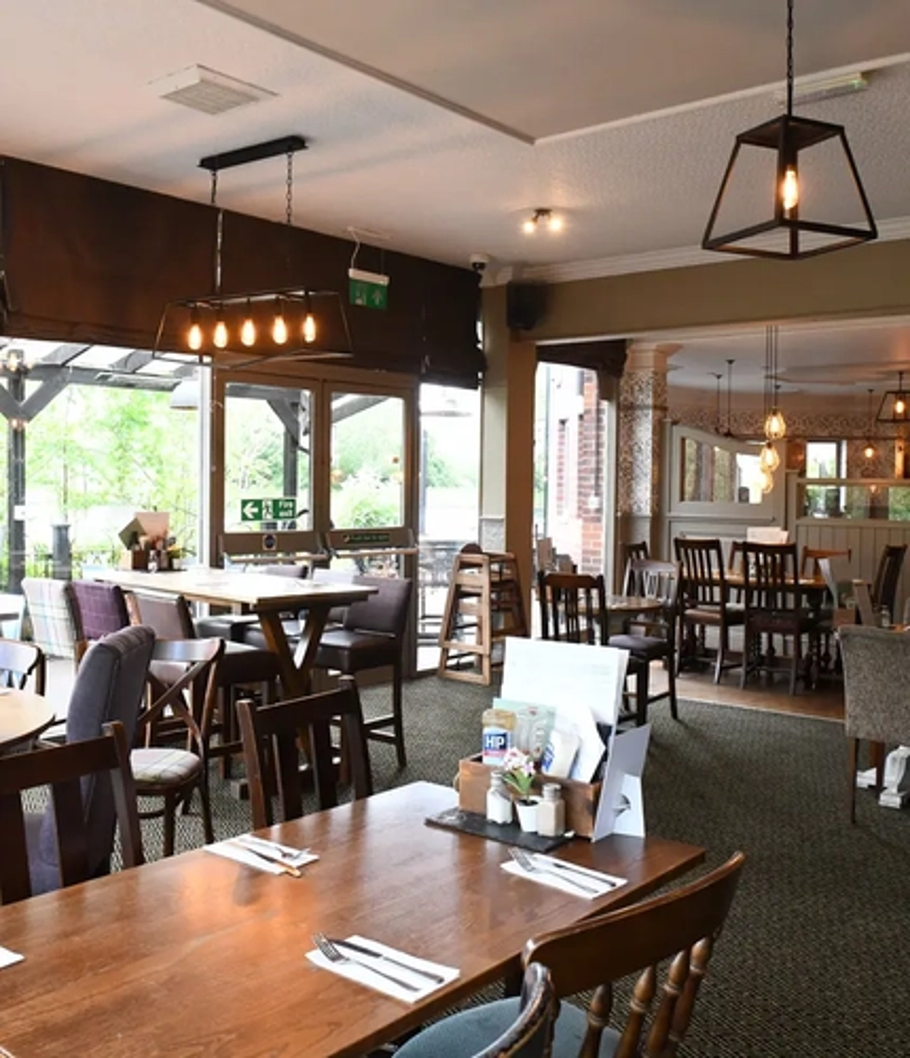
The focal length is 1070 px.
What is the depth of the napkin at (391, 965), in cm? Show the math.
Endpoints: (315, 940), (446, 985)
Physical size ≈ 18.9 cm
Size in pixels = √((446 - 315)² + (985 - 940)²) = 139 px
Distance = focal length · physical size / size in pixels = 1070 · 18.9 / 139 = 145.5 cm
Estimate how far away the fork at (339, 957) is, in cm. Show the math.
Endpoints: (316, 947), (417, 985)
Physical size ≈ 15.2 cm
Size in pixels = √((417 - 316)² + (985 - 947)²) = 108 px
Distance = focal length · physical size / size in pixels = 1070 · 15.2 / 108 = 150.6 cm
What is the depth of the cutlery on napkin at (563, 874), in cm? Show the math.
Endpoints: (511, 852), (623, 886)
Physical size ≈ 20.0 cm
Size in pixels = √((623 - 511)² + (886 - 852)²) = 117 px
Distance = focal length · physical size / size in pixels = 1070 · 20.0 / 117 = 182.9 cm
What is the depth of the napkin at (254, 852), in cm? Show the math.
Endpoints: (204, 849), (319, 857)
Physical size ≈ 20.7 cm
Size in pixels = √((319 - 204)² + (857 - 849)²) = 115 px
Distance = focal length · physical size / size in pixels = 1070 · 20.7 / 115 = 192.6 cm
